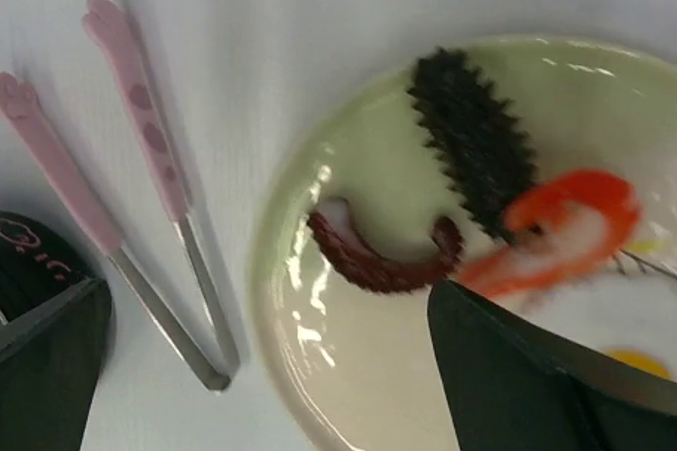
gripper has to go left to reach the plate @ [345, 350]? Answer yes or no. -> No.
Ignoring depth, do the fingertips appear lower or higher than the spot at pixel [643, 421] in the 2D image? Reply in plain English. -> In the 2D image, the fingertips appear higher than the spot at pixel [643, 421].
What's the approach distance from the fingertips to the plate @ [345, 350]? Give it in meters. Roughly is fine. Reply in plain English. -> Projected onto the approach axis, the distance from the fingertips to the plate @ [345, 350] comes to 0.04m.
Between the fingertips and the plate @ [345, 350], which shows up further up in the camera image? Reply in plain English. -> The fingertips are further up in the camera image.
